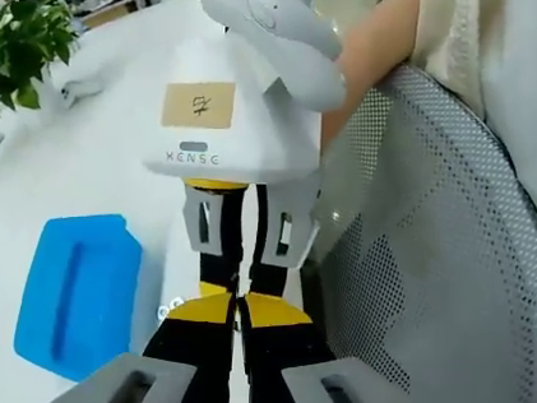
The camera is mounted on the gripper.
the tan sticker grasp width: 14 millimeters
